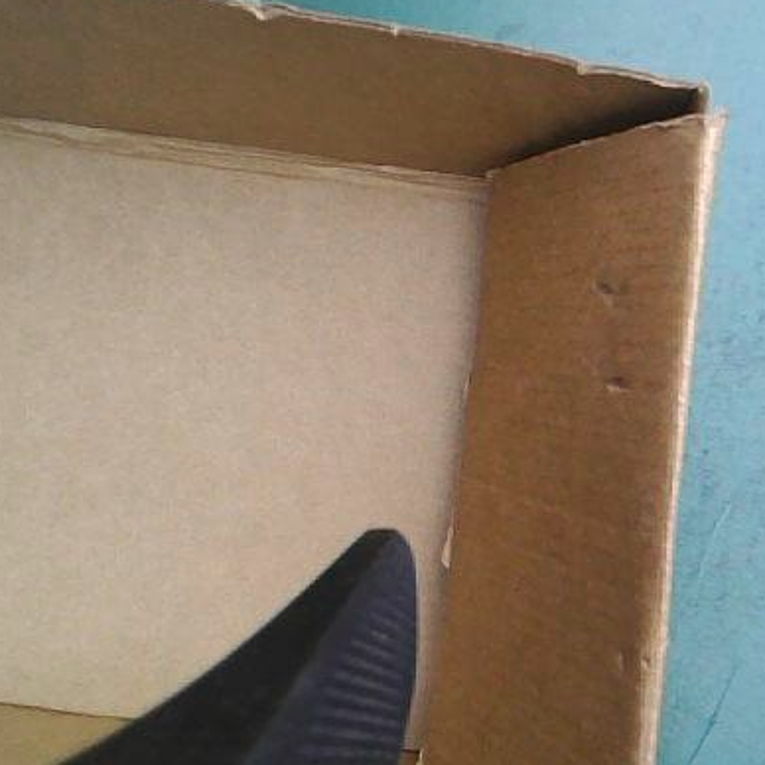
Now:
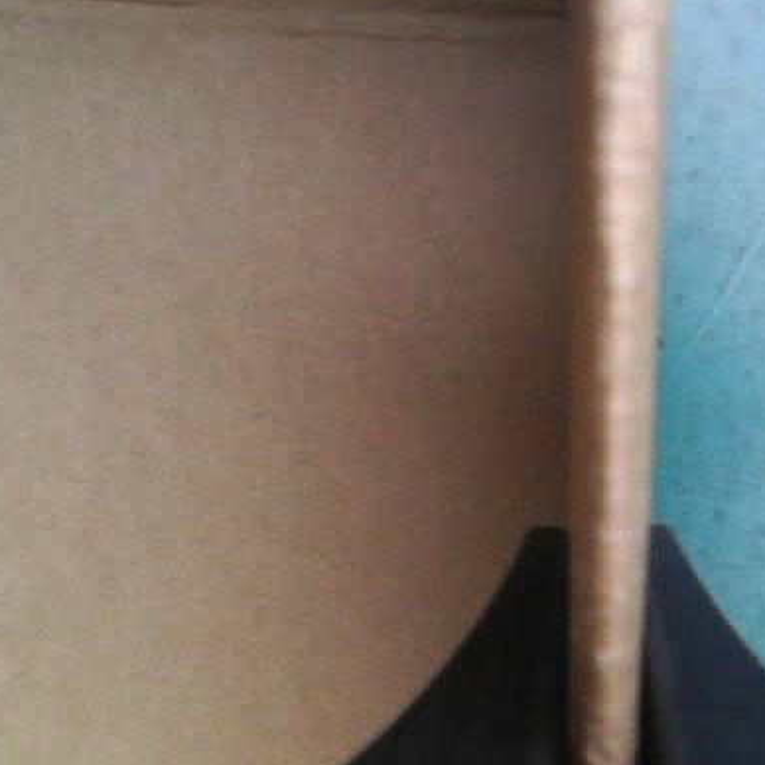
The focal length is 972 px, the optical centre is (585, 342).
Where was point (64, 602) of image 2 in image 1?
[248, 518]
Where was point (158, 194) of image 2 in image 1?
[352, 266]
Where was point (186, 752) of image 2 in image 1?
hidden
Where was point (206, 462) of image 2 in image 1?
[355, 429]
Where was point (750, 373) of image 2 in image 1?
[689, 410]
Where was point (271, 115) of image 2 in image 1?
[423, 227]
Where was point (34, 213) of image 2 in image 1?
[276, 273]
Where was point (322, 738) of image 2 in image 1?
hidden
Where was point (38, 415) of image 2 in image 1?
[255, 394]
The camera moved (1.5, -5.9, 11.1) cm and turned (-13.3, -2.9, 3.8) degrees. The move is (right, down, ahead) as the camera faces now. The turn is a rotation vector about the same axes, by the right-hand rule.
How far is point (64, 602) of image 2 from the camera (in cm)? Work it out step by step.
Same point in image 1: (248, 518)
Lens distortion: small
Corrected for the turn = (248, 518) rotated by (13.3, 2.9, -3.8) degrees = (312, 309)
Shift in y = 309 - 602 = -293 px
Pixels from centre = 309 - 342 = -33 px
Depth = (focal length * move down - pixels from centre * move ahead) / shift = (972 * (-5.9) - (-33) * 11.1) / (-293) = (-5734.8 - (-366.3)) / (-293) = -5368.5 / (-293) = 18.3 cm
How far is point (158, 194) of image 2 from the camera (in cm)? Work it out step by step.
Same point in image 1: (352, 266)
Lens distortion: small
Corrected for the turn = (352, 266) rotated by (13.3, 2.9, -3.8) degrees = (382, 48)
Shift in x = 382 - 158 = 224 px
Pixels from centre = 382 - 585 = -203 px
Depth = (focal length * move right - pixels from centre * move ahead) / shift = (972 * 1.5 - (-203) * 11.1) / 224 = (1458 - (-2253.3)) / 224 = 3711.3 / 224 = 16.6 cm
